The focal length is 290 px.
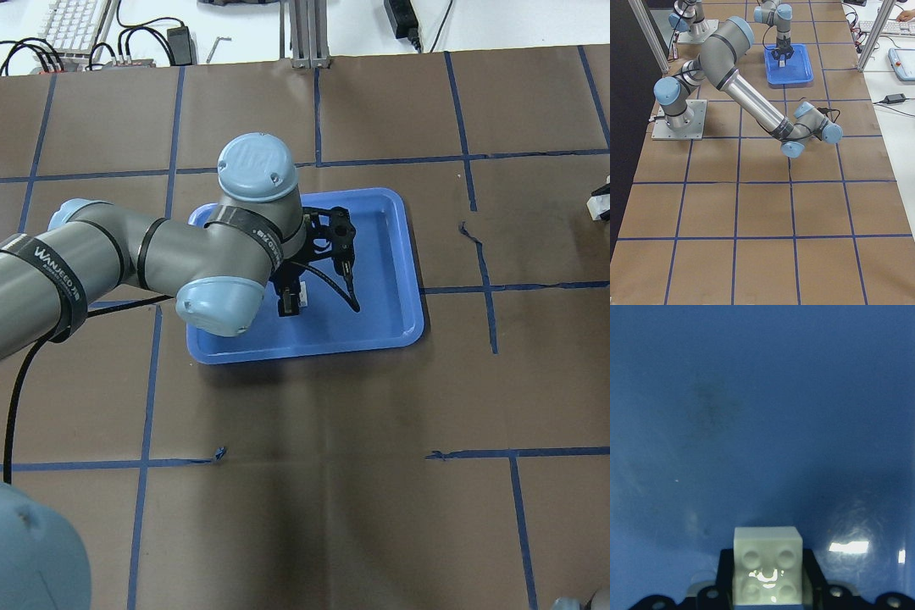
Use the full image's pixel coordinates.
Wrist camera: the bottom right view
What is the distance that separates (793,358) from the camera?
14.7 cm

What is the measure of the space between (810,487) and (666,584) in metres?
0.095

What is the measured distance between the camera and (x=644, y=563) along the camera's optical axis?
157 millimetres

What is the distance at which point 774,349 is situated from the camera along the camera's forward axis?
5.77 inches

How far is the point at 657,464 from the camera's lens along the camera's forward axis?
151 mm

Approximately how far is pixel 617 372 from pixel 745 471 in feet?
0.271

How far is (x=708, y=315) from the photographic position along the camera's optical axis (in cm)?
14.3

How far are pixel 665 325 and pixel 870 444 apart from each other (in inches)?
4.71

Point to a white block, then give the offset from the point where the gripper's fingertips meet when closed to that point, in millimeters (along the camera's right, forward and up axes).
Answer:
(768, 572), offset (-1, -20, 3)

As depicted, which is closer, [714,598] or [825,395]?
[714,598]

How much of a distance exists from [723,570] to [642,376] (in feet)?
0.337

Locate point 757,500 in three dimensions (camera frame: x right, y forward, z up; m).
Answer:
(-0.003, 0.155, -0.023)

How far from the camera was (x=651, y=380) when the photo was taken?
146 millimetres

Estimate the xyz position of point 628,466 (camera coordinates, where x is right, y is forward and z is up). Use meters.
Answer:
(-0.070, 0.151, -0.005)

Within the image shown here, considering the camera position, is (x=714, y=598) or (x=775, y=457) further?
(x=775, y=457)

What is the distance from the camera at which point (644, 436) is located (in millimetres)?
149

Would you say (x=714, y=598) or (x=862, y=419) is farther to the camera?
(x=862, y=419)

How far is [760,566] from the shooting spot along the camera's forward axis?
140 millimetres
